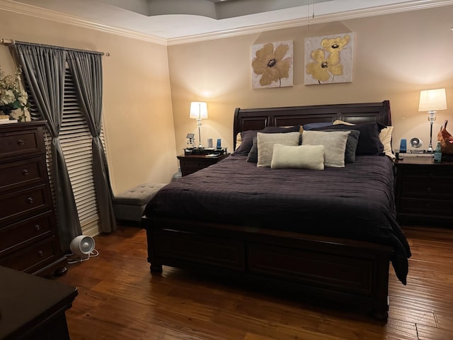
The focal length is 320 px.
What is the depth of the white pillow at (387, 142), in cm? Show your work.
Opposite edges: (389, 126), (391, 158)
Real size ≈ 39.1 cm
Size in the image = √((391 - 389)² + (158 - 126)²) = 32 px
Distance from the camera = focal length · real size / size in the image = 320 · 39.1 / 32 = 391.0 cm
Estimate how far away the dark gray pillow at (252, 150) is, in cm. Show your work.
Opposite edges: (255, 136), (251, 162)
Real size ≈ 30.9 cm
Size in the image = √((255 - 251)² + (162 - 136)²) = 26 px
Distance from the camera = focal length · real size / size in the image = 320 · 30.9 / 26 = 380.3 cm
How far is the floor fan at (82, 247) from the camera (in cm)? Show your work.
Opposite edges: (65, 255), (95, 246)
Real size ≈ 31.5 cm
Size in the image = √((95 - 65)² + (255 - 246)²) = 31 px
Distance from the camera = focal length · real size / size in the image = 320 · 31.5 / 31 = 325.2 cm
